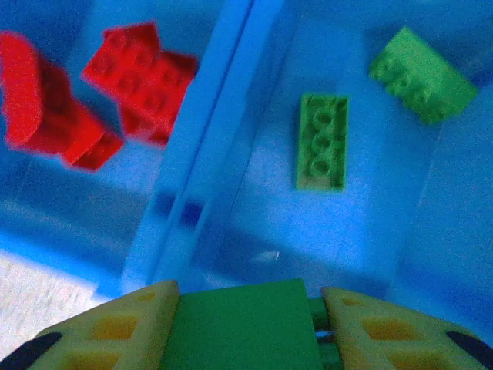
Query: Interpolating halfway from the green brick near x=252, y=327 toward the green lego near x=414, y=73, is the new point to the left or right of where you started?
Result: right
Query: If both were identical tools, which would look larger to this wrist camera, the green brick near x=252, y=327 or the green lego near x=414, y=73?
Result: the green brick
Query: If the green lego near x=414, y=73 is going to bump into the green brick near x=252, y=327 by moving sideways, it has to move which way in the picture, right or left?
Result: left
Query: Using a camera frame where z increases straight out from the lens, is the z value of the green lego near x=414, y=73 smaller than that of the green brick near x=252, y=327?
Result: no
